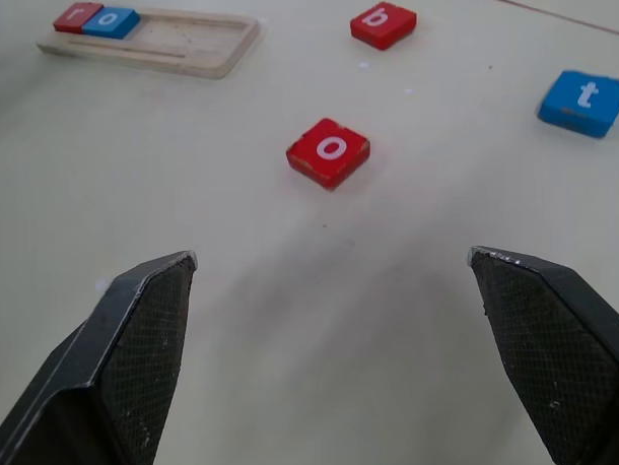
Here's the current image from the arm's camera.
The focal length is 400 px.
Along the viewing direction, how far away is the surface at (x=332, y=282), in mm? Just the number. 162
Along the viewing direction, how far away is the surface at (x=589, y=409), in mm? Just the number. 63
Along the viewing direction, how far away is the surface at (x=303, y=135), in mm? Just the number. 202
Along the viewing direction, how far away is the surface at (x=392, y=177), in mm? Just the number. 188
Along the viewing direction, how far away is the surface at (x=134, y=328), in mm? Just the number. 66
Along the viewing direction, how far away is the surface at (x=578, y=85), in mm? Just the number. 191
